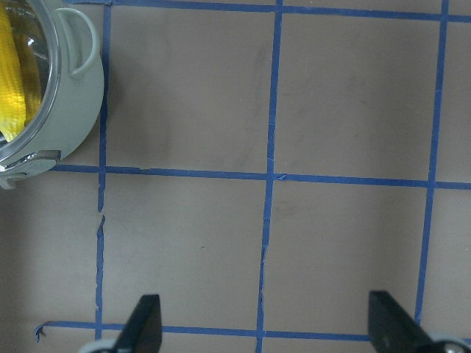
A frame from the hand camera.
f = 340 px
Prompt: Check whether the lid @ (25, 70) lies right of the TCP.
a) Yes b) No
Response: b

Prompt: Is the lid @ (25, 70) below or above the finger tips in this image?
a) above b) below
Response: a

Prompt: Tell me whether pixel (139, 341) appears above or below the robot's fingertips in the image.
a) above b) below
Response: b

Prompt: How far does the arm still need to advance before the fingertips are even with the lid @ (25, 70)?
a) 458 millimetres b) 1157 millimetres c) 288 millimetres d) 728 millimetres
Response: c

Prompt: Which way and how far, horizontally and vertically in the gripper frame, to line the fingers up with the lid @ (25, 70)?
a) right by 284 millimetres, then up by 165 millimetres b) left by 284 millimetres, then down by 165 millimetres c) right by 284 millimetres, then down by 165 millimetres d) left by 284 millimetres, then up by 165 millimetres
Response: d

